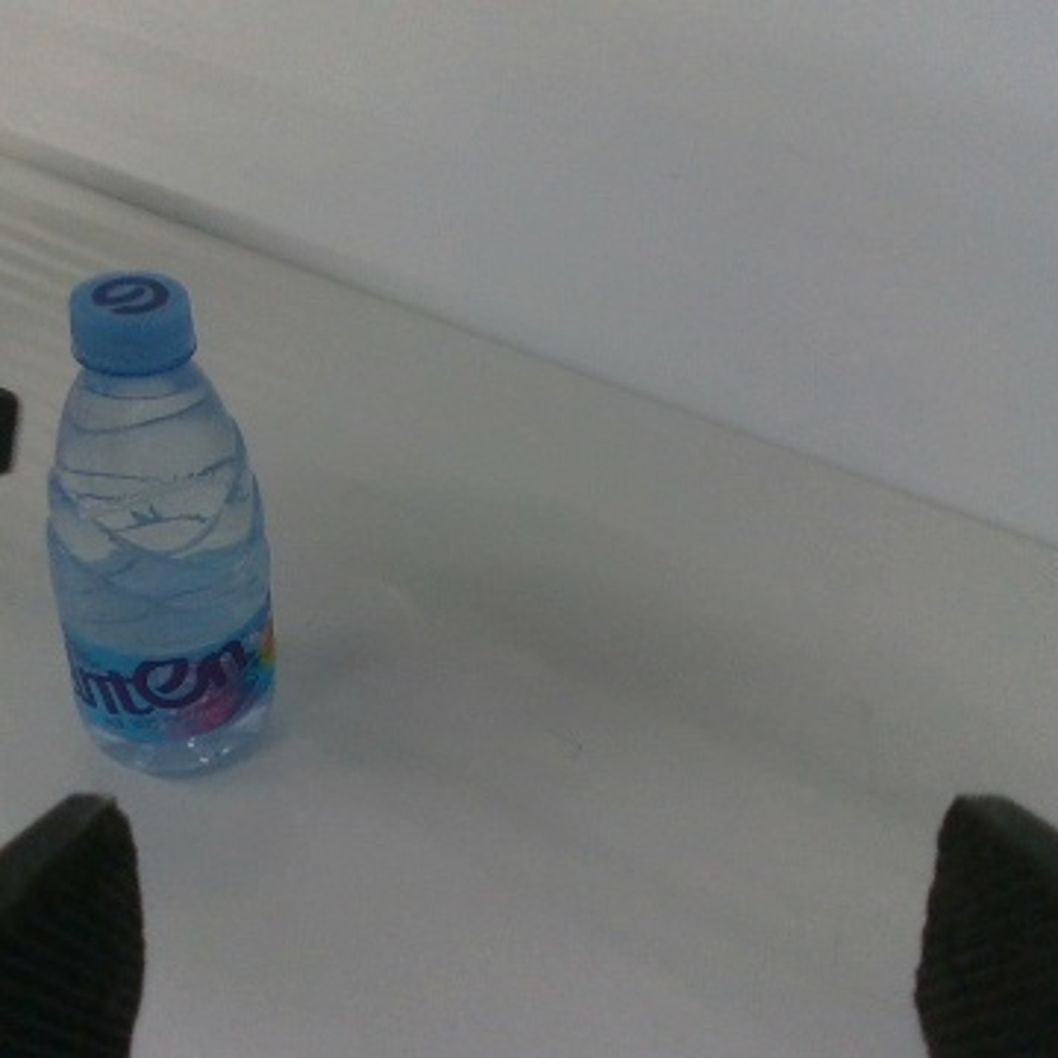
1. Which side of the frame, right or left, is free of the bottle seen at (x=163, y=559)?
Right
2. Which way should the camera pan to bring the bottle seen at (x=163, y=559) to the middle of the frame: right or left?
Left
